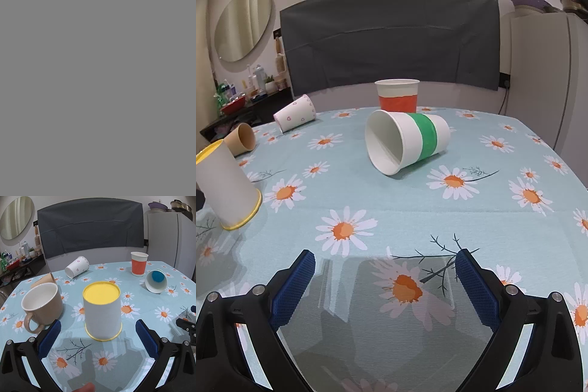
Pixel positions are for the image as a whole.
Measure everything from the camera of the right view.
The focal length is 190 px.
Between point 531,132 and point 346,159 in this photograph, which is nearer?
point 346,159

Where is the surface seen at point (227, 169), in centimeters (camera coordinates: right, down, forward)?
(-17.1, -2.9, 13.6)

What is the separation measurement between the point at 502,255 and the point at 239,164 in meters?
0.443

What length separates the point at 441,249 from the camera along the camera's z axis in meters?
0.142

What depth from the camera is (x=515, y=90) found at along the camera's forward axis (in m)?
0.680

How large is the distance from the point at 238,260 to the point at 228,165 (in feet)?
0.328

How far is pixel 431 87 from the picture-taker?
32.43 inches

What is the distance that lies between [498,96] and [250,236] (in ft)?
3.750

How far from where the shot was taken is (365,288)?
11.9cm

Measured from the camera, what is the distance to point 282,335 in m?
0.086

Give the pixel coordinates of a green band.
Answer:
(427,136)

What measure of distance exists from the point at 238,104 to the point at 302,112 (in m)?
0.788

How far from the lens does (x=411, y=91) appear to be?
251 millimetres

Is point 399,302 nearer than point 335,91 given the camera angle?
Yes

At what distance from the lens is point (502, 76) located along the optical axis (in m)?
0.709

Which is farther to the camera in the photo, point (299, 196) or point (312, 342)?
point (299, 196)

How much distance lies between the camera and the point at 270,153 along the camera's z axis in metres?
0.291

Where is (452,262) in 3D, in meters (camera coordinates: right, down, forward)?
(0.047, 0.051, 0.132)
